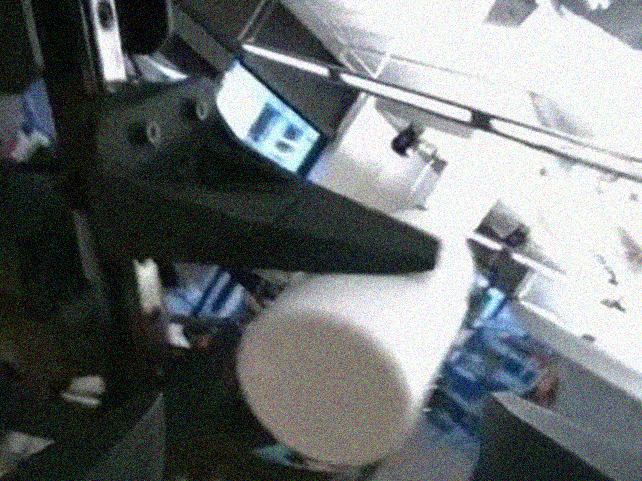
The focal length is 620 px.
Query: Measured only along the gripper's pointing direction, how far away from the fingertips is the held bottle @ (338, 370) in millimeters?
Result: About 17 millimeters along the axis.
